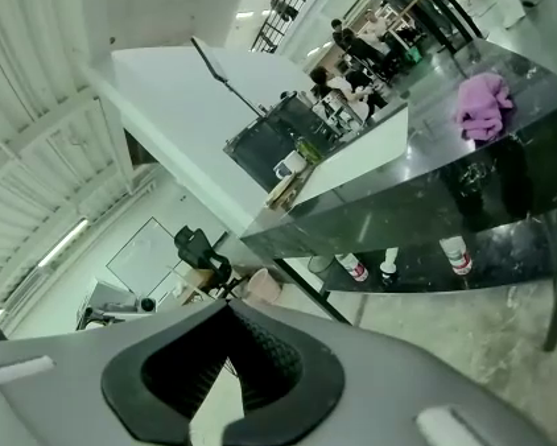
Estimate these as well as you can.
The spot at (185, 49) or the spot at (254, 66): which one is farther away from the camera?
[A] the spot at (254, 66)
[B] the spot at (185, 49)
A

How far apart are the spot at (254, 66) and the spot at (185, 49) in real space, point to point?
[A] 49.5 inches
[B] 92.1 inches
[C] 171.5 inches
A

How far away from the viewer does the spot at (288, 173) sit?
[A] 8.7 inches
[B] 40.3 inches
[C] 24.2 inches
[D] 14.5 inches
B

